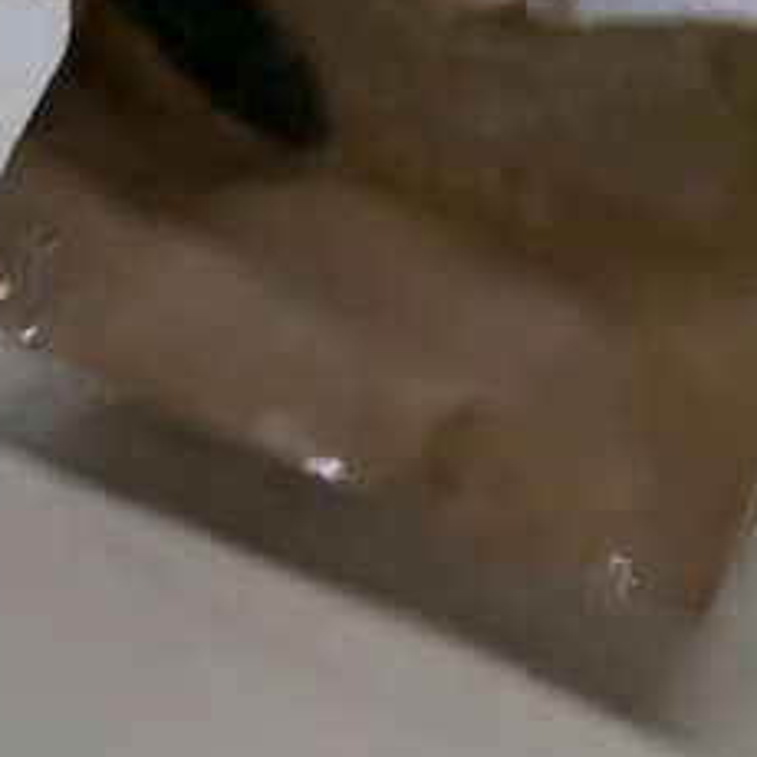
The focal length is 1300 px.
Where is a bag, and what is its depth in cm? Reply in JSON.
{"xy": [531, 311], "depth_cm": 29.9}
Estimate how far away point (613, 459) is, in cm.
28.4
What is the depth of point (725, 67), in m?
0.27
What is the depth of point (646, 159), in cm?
28.5
